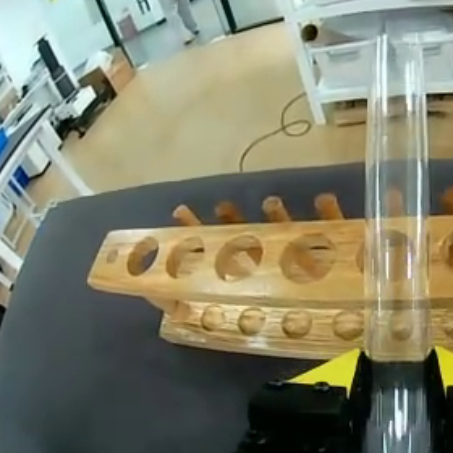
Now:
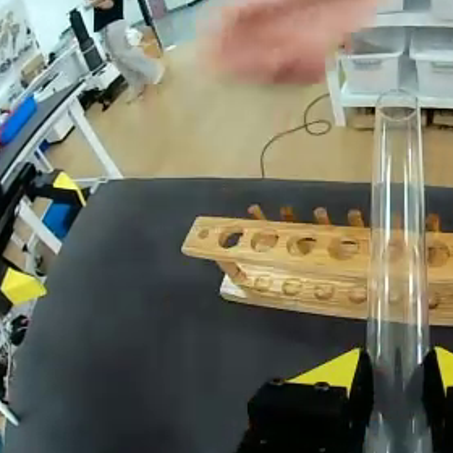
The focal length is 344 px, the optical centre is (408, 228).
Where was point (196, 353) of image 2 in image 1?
[146, 418]
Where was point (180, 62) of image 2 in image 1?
[152, 80]
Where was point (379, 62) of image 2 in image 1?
[356, 51]
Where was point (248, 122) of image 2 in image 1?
[224, 131]
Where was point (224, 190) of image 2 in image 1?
[170, 196]
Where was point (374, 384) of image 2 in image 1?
on the gripper
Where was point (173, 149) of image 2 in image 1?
[151, 169]
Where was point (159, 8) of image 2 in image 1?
[128, 29]
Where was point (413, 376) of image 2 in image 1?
moved
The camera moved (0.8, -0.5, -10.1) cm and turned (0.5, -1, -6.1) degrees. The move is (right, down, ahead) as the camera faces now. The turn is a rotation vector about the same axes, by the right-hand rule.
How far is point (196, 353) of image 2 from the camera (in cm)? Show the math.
Same point in image 1: (146, 418)
Lens distortion: too large to triangulate
Depth by eye ≈ 25.9 cm
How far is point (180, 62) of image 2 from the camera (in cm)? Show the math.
Same point in image 1: (152, 80)
Lens distortion: too large to triangulate
Depth by eye ≈ 250.7 cm
